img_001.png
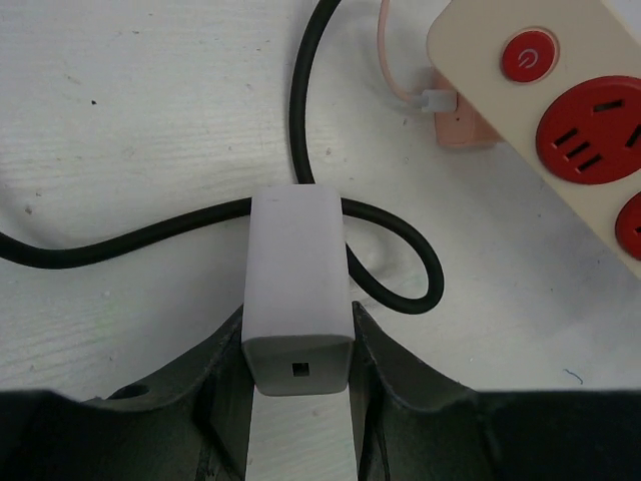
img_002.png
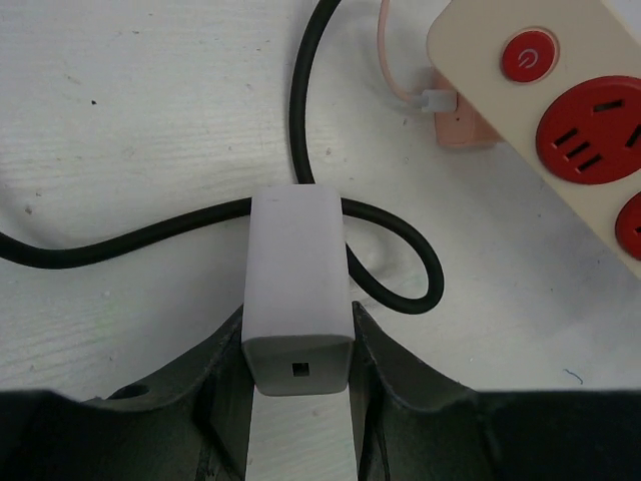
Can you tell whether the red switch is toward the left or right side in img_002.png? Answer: Right
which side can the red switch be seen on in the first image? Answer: Right
